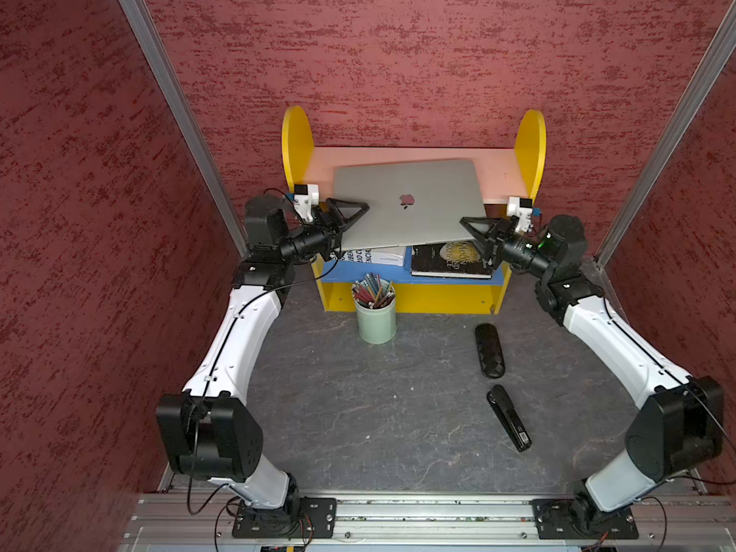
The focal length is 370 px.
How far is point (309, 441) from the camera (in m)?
0.857
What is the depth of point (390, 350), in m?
1.008
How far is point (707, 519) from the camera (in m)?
0.773
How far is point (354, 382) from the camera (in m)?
0.953
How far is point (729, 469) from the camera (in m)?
0.778
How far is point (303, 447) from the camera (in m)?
0.849
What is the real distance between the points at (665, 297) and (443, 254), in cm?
59.5
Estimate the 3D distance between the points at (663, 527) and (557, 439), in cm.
23.7
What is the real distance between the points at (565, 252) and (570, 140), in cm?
52.0
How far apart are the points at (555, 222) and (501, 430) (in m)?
0.524
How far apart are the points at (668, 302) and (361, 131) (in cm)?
90.7
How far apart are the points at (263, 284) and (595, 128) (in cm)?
88.0
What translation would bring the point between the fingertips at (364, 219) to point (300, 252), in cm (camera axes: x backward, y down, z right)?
8.0, 7.4, -10.2
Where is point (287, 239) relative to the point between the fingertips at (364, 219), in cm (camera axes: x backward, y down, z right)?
9.3, 5.4, -12.1
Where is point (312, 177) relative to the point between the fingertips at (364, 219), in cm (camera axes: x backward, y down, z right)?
-9.7, -11.1, -12.8
